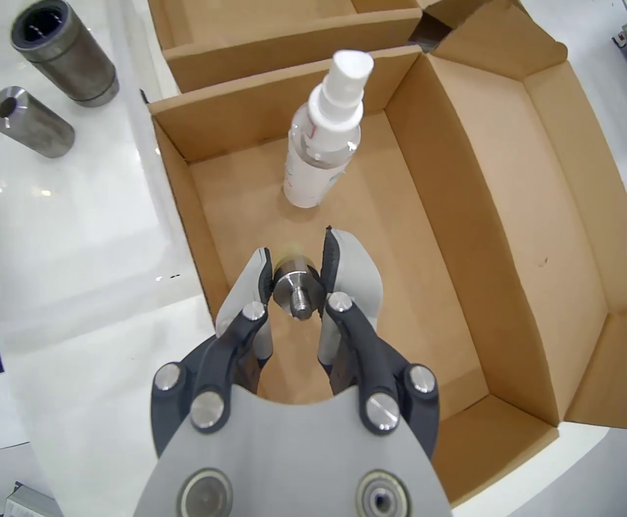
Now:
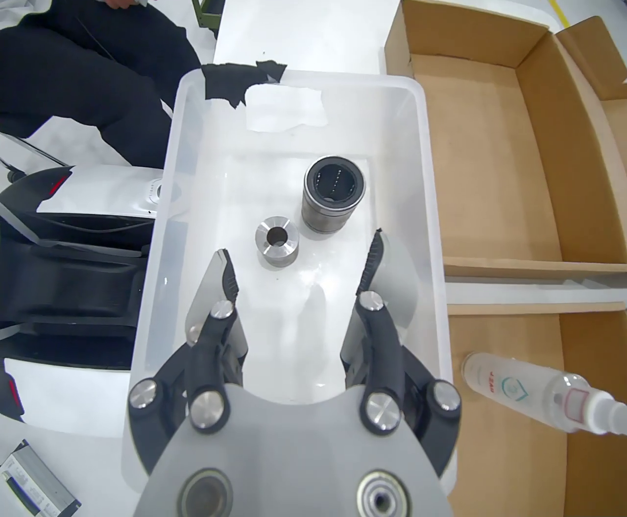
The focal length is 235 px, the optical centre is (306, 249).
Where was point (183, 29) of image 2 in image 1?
out of view
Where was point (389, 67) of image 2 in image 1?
out of view
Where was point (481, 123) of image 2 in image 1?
out of view
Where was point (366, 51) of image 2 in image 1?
out of view
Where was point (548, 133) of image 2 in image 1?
out of view
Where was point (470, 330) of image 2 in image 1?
[284, 150]
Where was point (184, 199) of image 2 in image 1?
out of view
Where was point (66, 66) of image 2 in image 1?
out of view
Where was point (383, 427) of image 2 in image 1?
on the gripper
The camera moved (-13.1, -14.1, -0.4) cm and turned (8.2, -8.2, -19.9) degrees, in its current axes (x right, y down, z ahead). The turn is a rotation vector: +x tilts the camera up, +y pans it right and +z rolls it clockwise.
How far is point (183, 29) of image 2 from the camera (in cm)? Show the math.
In image 1: out of view, so can't triangulate
Depth by eye: about 49.4 cm
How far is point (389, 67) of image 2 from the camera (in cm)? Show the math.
In image 1: out of view, so can't triangulate
Depth by eye: about 28.8 cm
